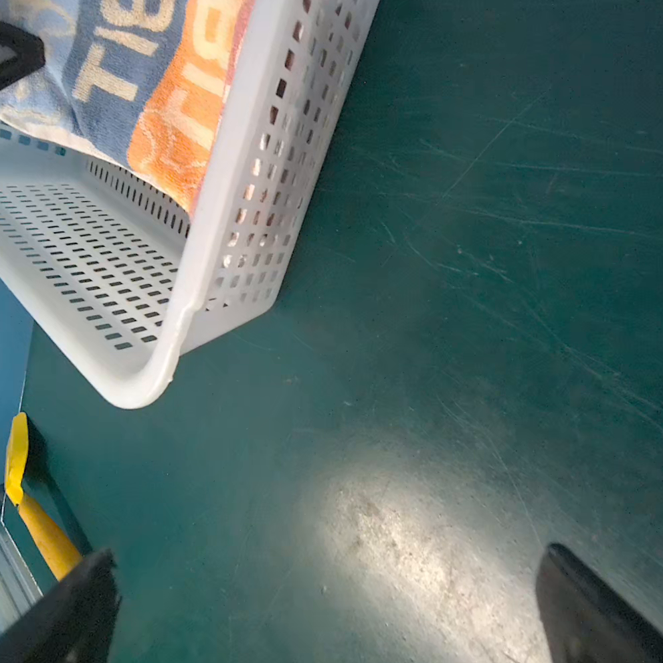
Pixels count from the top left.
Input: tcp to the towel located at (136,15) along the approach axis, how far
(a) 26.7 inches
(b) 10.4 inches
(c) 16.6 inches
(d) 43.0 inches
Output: b
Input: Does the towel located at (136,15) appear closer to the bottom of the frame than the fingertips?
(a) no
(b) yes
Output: a
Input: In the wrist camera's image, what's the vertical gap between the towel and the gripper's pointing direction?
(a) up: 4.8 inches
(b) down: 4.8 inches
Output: a
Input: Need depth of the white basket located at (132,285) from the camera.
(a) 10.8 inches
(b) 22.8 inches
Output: a
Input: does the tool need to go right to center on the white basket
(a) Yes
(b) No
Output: b
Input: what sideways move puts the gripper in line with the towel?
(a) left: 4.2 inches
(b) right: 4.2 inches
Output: a
